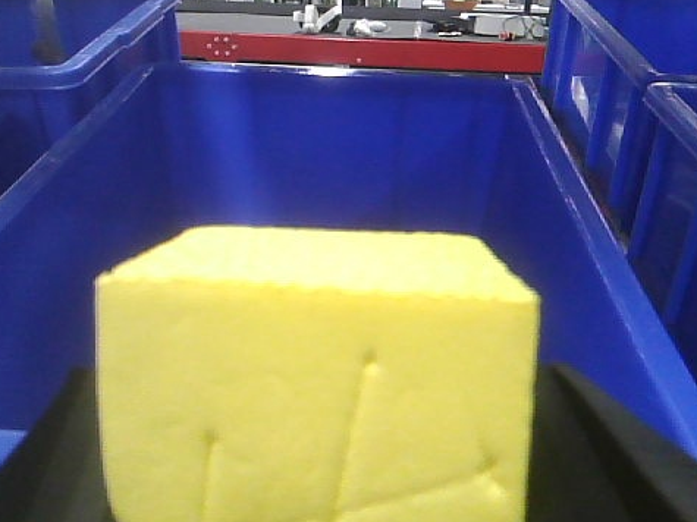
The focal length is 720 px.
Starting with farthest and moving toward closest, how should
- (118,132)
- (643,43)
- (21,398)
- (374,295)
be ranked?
(643,43)
(118,132)
(21,398)
(374,295)

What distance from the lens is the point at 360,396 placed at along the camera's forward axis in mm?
84

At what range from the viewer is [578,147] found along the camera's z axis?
89.3 centimetres

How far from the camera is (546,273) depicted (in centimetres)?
48.5

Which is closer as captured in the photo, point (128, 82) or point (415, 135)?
point (128, 82)

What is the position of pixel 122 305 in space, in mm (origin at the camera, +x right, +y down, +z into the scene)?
(-25, 5, 80)

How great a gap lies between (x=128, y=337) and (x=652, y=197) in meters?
0.626

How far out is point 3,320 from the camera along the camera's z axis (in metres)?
0.396

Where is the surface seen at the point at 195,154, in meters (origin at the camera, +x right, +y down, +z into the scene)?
(-0.147, -0.102, 0.689)

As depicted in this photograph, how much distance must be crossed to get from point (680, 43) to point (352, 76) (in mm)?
567

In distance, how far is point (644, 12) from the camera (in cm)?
97.1

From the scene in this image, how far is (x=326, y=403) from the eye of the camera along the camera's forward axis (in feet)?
0.274

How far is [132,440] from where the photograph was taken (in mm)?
85

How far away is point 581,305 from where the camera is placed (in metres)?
0.405

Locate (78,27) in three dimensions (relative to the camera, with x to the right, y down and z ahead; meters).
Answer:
(-0.324, -0.281, 0.849)

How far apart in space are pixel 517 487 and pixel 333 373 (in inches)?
1.07

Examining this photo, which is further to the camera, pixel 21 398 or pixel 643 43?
pixel 643 43

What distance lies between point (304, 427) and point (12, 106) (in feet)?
1.816

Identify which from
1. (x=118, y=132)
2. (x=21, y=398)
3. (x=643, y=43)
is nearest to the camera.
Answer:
(x=21, y=398)

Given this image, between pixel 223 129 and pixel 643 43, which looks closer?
pixel 223 129

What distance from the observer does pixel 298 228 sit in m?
0.683

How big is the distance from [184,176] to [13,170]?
0.550 feet

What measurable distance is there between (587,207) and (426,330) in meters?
0.389
